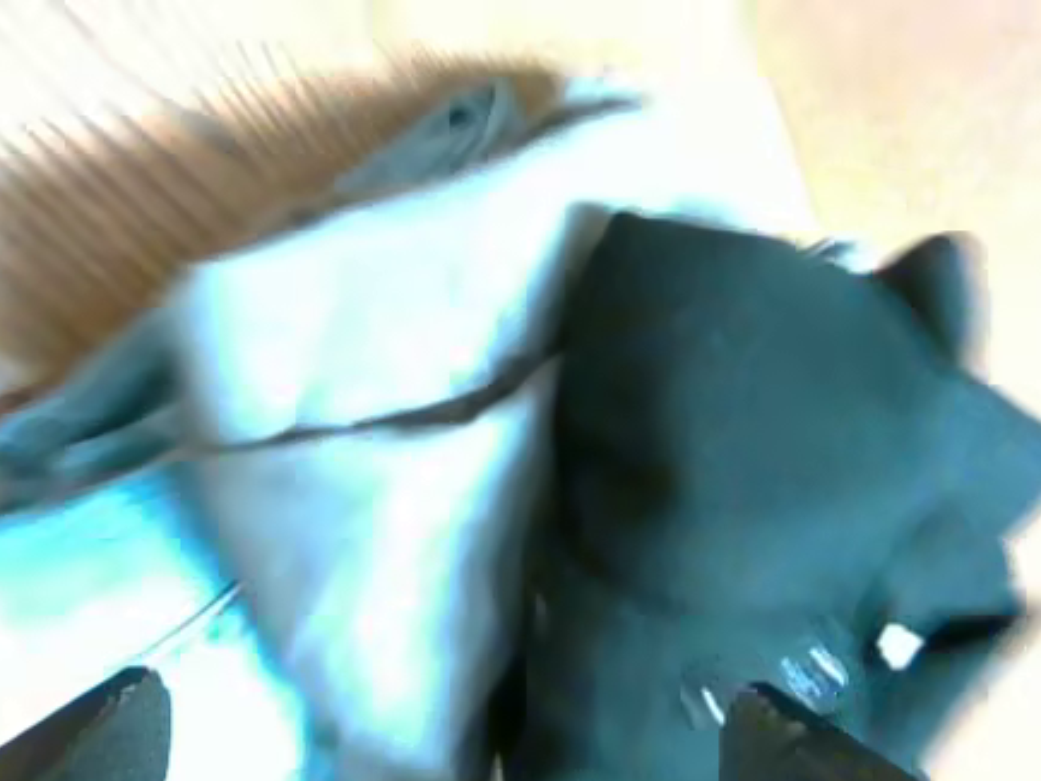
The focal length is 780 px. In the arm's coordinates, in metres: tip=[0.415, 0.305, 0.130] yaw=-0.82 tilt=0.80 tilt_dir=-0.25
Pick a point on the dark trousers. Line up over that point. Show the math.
Dark trousers: at (763, 484)
Going straight down, the gripper lands at: (160, 572)
Error right in the image: about 0.085 m
Error up in the image: about 0.021 m
Image right, in the arm's axes = (cos(yaw), sin(yaw)) = (cos(-0.82), sin(-0.82)) = (0.682, -0.731)
Image up, in the arm's axes = (-sin(yaw), cos(yaw)) = (0.731, 0.682)
Move = error right * image right + error up * image up = 0.085 * (0.682, -0.731) + 0.021 * (0.731, 0.682) = (0.073, -0.048) m
Target = tip + move = (0.415, 0.305) + (0.073, -0.048) = (0.488, 0.257) m
Distance to move = sqrt(0.073^2 + (-0.048)^2) = 0.087 m
Lined up before the move (within 0.02 m)? 0.087 >= 0.02, so no
